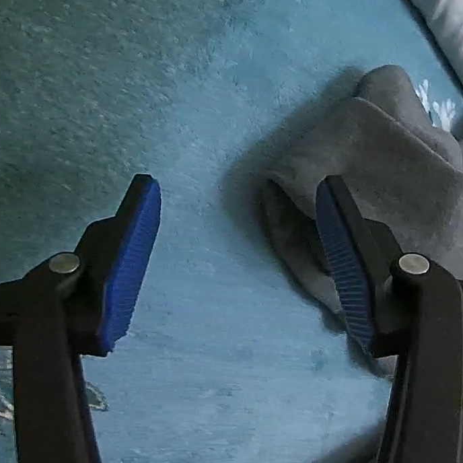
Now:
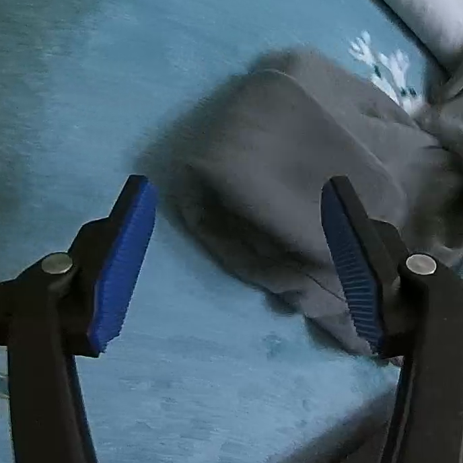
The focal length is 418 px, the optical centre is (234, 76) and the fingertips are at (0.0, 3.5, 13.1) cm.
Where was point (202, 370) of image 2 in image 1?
[258, 380]
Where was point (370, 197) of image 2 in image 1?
[419, 219]
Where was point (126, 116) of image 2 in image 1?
[236, 138]
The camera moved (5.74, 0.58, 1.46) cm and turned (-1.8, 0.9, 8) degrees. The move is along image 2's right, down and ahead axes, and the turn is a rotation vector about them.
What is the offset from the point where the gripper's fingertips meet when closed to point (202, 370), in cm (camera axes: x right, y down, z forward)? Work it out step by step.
In image 1: (258, 380)
Lens distortion: too large to triangulate
Estimated depth ≈ 20.2 cm
Right of the camera ≈ -1.9 cm
Down from the camera ≈ 17.4 cm
From the fingertips = (right, down, depth) - fingertips = (-1.9, 17.4, 20.2) - (0.0, 3.5, 13.1) = (-1.9, 13.9, 7.1) cm
If I closed now, would that point be between the fingertips? no
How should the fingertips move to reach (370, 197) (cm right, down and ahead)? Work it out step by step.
In image 1: (419, 219)
Lens distortion: too large to triangulate
Estimated depth ≈ 23.4 cm
Right of the camera ≈ 8.2 cm
Down from the camera ≈ 7.2 cm
From the fingertips = (right, down, depth) - fingertips = (8.2, 7.2, 23.4) - (0.0, 3.5, 13.1) = (8.2, 3.7, 10.3) cm
If I closed now, would that point be between the fingertips? no
